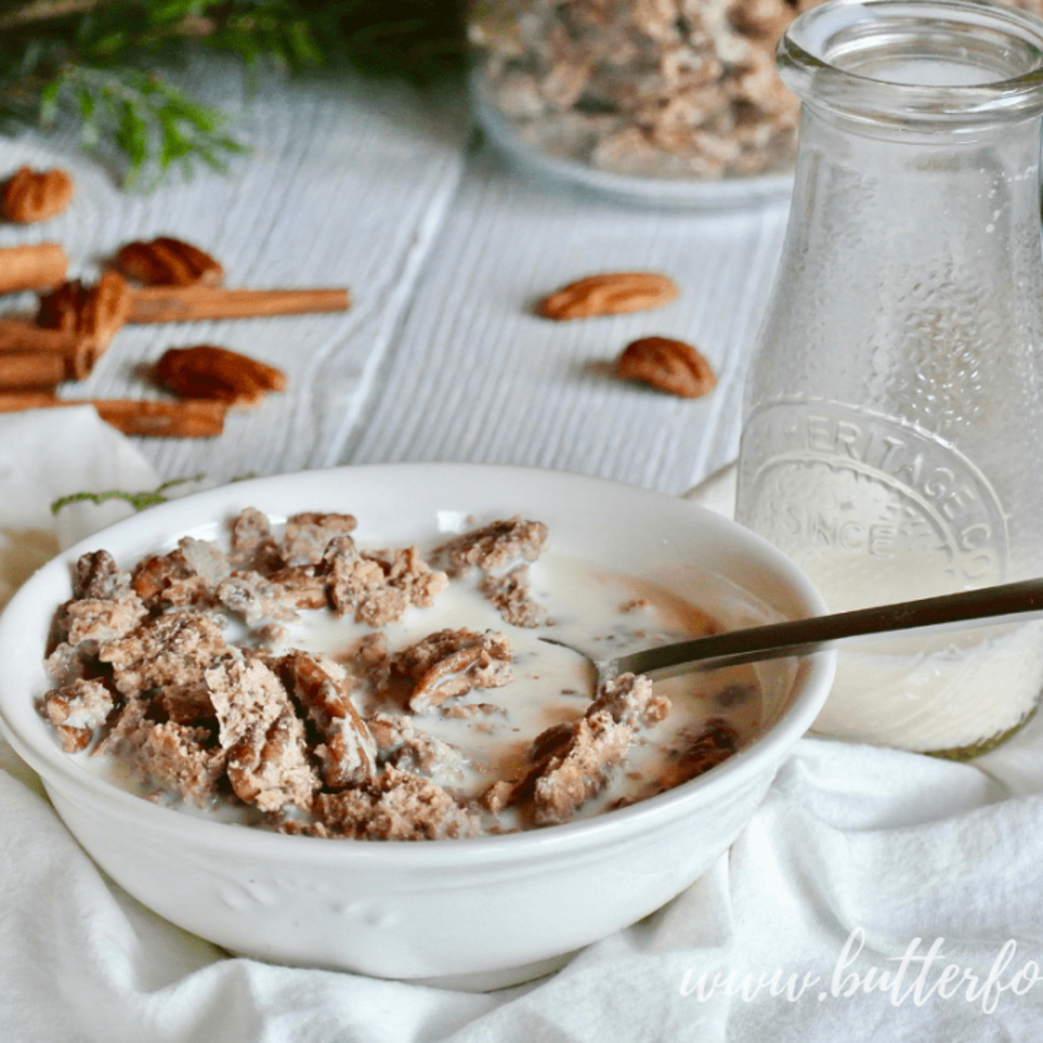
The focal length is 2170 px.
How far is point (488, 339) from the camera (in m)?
0.537
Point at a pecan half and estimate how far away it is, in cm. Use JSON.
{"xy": [609, 296], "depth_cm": 54.0}
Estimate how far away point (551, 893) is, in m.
0.317
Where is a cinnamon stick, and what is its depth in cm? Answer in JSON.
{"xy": [229, 303], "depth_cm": 53.6}
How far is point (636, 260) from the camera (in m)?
0.568
